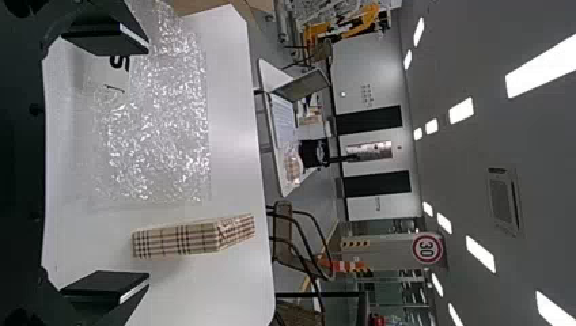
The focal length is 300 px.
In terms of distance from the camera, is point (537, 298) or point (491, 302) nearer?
point (537, 298)

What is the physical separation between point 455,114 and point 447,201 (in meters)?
2.231

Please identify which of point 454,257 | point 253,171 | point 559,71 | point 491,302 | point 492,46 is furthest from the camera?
point 454,257

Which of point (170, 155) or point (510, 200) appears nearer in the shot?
point (170, 155)

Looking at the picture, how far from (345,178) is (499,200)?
5724 millimetres

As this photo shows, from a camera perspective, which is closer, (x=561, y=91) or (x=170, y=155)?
(x=170, y=155)

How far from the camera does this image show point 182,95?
42.0 cm

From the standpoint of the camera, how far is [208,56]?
0.570 meters

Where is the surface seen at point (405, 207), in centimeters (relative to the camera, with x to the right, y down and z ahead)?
(353.9, 142.7, 923.2)

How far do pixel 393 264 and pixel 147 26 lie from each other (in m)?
8.355

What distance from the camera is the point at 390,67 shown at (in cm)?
884.8

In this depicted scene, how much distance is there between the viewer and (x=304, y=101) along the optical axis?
193.1cm

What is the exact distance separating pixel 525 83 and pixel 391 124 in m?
6.124

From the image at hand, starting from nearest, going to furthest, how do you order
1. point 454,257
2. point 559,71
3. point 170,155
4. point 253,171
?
point 170,155 < point 253,171 < point 559,71 < point 454,257

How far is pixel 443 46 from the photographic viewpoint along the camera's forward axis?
552.3cm

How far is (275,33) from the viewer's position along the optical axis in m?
4.221

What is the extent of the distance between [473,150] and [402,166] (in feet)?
14.604

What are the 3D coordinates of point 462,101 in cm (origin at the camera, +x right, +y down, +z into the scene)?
(284.6, -101.5, 491.1)

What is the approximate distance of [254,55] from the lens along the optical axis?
3.357 m

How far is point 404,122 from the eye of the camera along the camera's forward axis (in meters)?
8.932

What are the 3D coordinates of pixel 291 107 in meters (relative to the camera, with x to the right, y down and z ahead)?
(-0.007, -0.286, 1.573)

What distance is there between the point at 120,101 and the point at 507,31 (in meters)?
4.191

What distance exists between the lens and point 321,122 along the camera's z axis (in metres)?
1.651
